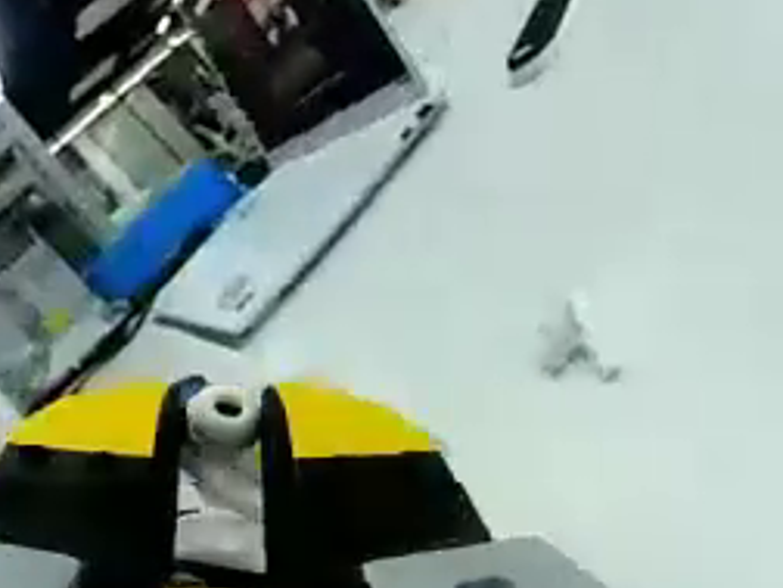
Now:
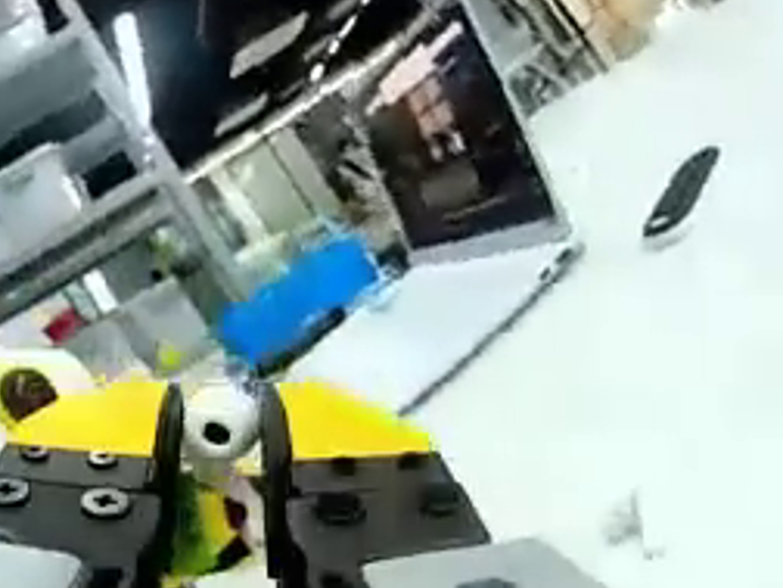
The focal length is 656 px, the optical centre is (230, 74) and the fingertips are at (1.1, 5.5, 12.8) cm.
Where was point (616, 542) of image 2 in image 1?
[557, 373]
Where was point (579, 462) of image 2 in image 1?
[487, 297]
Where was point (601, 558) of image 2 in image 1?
[541, 394]
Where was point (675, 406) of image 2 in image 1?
[588, 211]
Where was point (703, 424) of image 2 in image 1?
[629, 219]
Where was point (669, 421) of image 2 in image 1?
[585, 228]
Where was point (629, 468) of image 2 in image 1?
[547, 279]
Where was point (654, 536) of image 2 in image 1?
[606, 355]
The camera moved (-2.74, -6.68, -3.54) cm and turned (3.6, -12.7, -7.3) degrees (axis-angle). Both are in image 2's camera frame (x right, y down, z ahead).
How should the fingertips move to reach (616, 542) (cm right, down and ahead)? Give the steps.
Same point in image 1: (557, 373)
Lens distortion: too large to triangulate
Depth by eye ≈ 17.1 cm
Right of the camera ≈ 14.9 cm
Down from the camera ≈ 18.0 cm
Offset = (right, down, depth) − fingertips = (14.9, 18.0, 17.1) − (1.1, 5.5, 12.8) = (13.8, 12.5, 4.3) cm
Would the fingertips close on that exact spot? no
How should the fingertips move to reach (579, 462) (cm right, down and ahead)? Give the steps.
Same point in image 1: (487, 297)
Lens distortion: too large to triangulate
Depth by eye ≈ 24.2 cm
Right of the camera ≈ 16.8 cm
Down from the camera ≈ 18.6 cm
Offset = (right, down, depth) − fingertips = (16.8, 18.6, 24.2) − (1.1, 5.5, 12.8) = (15.7, 13.1, 11.4) cm
Would the fingertips close on that exact spot? no
